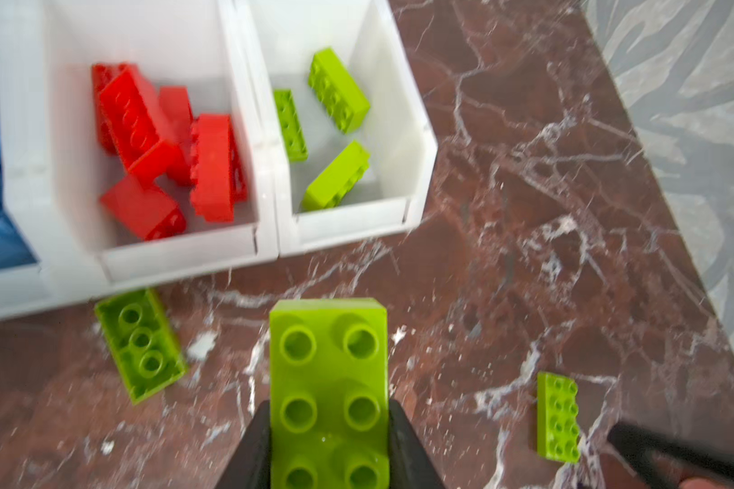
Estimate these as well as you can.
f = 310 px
To grasp the lime brick near (340, 95), the gripper must open about 35 mm.
In this image, the depth of the lime brick near (340, 95) is roughly 269 mm.
When the green lego near (328, 344) and the red lego near (135, 201) are compared by distance to the camera, the closer is the green lego.
A straight line from the red lego near (135, 201) to the lime brick near (340, 95) would be 181 mm long.
